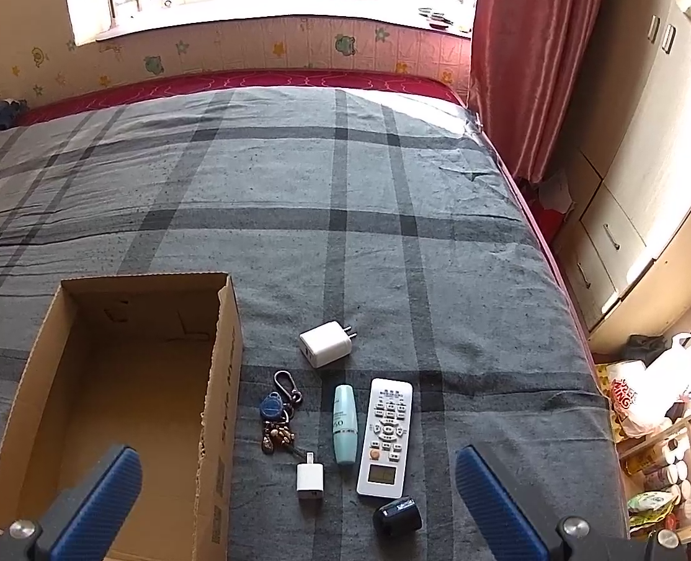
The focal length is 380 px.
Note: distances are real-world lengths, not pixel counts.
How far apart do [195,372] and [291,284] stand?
0.179 meters

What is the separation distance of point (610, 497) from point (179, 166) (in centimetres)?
91.7

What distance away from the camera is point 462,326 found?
0.498m

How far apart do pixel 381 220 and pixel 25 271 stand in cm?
64.6

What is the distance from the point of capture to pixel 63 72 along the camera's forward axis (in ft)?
3.509

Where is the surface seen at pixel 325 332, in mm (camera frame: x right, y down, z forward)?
(-24, 62, 454)

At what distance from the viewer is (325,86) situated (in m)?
1.119

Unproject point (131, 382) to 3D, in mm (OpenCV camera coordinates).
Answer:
(-260, 119, 400)

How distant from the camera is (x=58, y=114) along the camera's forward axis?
3.414ft

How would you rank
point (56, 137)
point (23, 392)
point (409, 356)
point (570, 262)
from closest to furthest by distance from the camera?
point (23, 392)
point (409, 356)
point (56, 137)
point (570, 262)

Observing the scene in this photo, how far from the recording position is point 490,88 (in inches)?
43.91

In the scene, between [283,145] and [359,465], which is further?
[283,145]

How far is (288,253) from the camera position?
1.857 ft

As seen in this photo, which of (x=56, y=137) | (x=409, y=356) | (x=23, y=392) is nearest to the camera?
(x=23, y=392)

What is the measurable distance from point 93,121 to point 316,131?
0.646m

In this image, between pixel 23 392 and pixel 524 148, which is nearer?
pixel 23 392

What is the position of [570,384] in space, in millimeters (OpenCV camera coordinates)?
(308, 125, 436)

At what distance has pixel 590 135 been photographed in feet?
3.674

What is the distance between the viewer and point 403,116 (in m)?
0.896

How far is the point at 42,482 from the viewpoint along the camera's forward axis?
10.52 inches

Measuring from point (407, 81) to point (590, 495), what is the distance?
1.300 m

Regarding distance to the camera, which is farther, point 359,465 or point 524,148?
point 524,148

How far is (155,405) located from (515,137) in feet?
4.369
